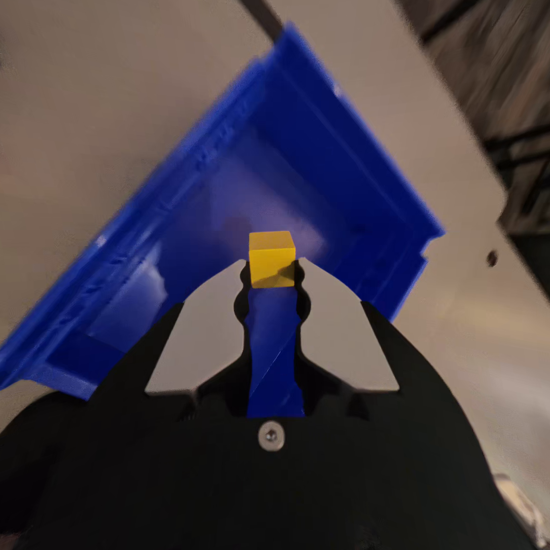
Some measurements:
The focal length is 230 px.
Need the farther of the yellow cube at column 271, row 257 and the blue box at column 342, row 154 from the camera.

The blue box.

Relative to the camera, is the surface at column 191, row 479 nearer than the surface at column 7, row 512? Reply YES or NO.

YES.

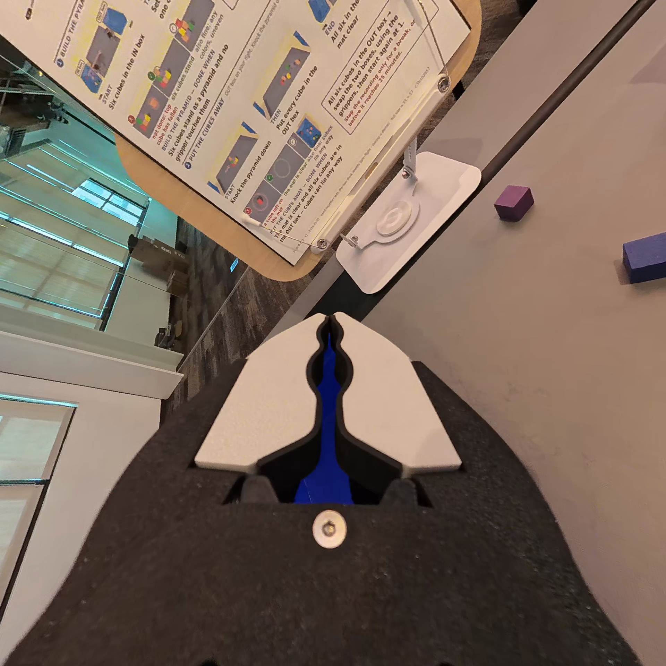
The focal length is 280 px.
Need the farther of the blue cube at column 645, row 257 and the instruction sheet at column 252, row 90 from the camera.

The instruction sheet.

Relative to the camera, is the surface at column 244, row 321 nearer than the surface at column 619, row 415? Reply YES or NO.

NO.

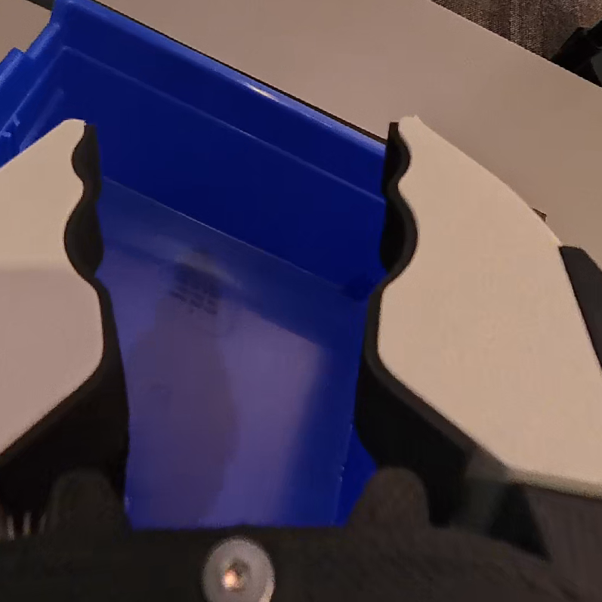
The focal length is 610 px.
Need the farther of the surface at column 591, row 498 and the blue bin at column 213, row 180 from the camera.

The blue bin at column 213, row 180.

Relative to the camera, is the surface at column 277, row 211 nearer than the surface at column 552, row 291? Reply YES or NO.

NO.

